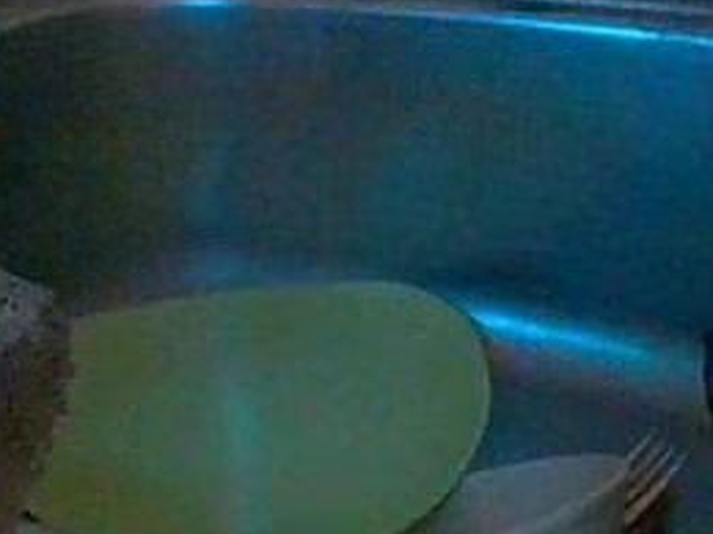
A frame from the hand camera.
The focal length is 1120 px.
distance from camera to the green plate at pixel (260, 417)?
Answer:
500 mm
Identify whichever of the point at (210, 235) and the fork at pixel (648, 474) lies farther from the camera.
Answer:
the point at (210, 235)
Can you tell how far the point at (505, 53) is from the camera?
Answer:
499 mm
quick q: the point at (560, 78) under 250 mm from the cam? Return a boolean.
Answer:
false
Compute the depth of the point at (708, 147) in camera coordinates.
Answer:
481 mm
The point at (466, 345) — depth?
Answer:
522 mm
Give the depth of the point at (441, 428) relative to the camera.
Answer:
477 mm
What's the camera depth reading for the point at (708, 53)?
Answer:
468 mm
